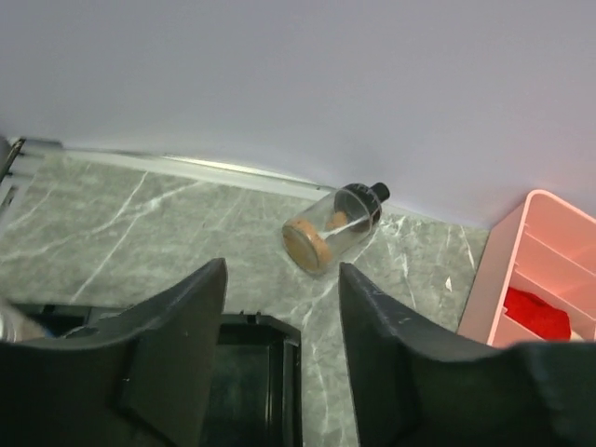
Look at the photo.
- Would a move to the left bring the gripper in line with the black divided tray @ (255, 409)? (Y/N)
= Y
